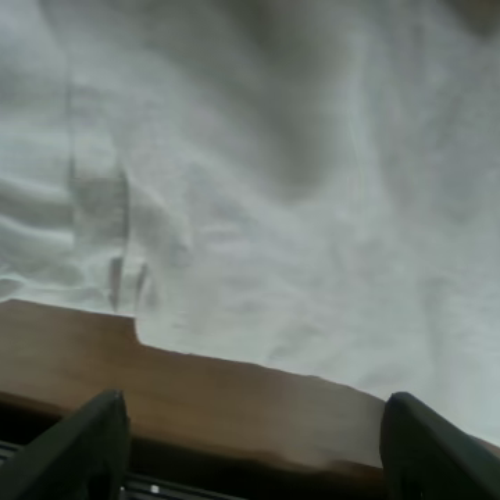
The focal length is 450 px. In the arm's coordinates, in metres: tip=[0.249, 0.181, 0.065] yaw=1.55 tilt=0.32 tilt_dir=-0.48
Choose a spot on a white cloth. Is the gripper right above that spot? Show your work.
White cloth: at (371, 188)
Going straight down, the gripper lands at: (288, 207)
Error right in the image ≈ 0.026 m
Error up in the image ≈ 0.011 m
Image right, in the arm's axes = (cos(yaw), sin(yaw)) = (cos(1.55), sin(1.55)) = (0.021, 1.000)
Image up, in the arm's axes = (-sin(yaw), cos(yaw)) = (-1.000, 0.021)
Move = error right × image right + error up × image up = 0.026 × (0.021, 1.000) + 0.011 × (-1.000, 0.021) = (-0.010, 0.026) m
New position = tip + move = (0.249, 0.181) + (-0.010, 0.026) = (0.239, 0.207) m
Length of the move = √((-0.010)² + 0.026²) = 0.028 m
Lined up (within 0.02 m)? 0.028 ≥ 0.02, so no
